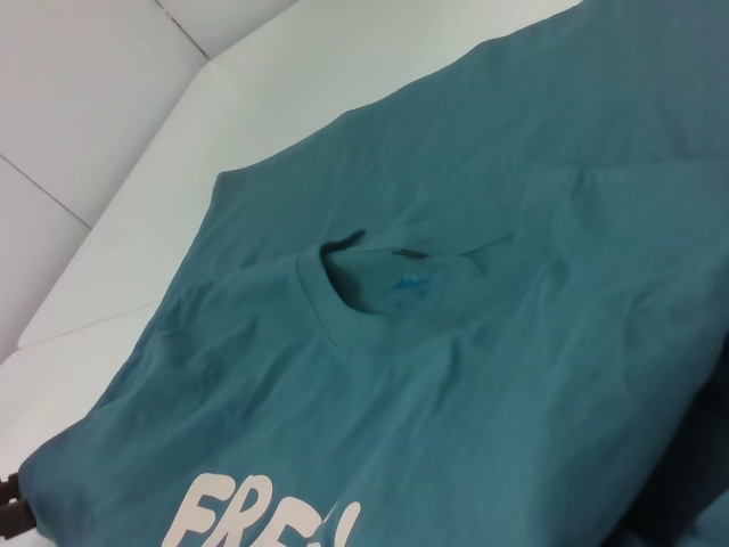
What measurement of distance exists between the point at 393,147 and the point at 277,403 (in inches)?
9.01

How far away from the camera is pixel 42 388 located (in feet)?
2.307

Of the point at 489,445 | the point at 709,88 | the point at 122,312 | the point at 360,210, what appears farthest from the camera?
the point at 122,312

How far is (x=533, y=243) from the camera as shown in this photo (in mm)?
365

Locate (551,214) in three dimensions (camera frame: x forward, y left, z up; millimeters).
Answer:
(371, -97, 33)

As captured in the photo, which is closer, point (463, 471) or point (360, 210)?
point (463, 471)

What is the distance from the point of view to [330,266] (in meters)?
0.486

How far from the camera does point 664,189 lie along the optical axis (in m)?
0.330

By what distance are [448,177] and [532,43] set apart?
130 millimetres

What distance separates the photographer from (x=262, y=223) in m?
0.611

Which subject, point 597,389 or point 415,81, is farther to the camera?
point 415,81

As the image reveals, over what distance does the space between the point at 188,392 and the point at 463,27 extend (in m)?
0.383

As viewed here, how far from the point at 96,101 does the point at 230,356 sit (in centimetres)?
70.4

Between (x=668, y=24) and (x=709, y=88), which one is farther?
(x=668, y=24)

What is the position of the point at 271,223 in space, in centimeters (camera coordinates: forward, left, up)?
(59.9, 8.6, 4.5)

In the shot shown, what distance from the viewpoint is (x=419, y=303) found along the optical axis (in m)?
0.395

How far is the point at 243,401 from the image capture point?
447 millimetres

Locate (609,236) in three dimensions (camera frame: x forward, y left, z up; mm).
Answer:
(332, -114, 19)

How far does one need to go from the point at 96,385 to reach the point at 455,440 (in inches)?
16.45

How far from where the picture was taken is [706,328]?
0.262 metres

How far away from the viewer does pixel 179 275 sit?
0.658 metres

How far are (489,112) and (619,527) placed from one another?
315mm

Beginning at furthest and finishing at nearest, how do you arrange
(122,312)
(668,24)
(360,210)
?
(122,312), (360,210), (668,24)
